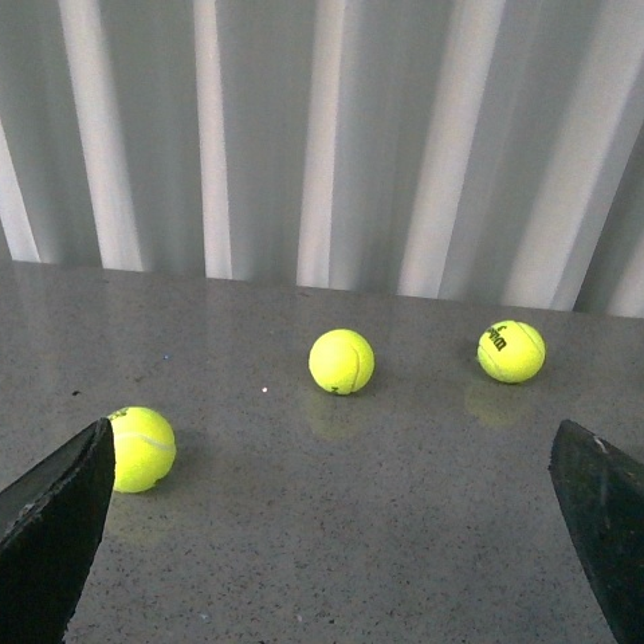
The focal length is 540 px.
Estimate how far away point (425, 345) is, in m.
0.657
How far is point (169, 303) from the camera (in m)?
0.705
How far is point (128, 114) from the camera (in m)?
0.667
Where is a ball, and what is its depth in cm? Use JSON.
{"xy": [341, 361], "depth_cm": 52.7}
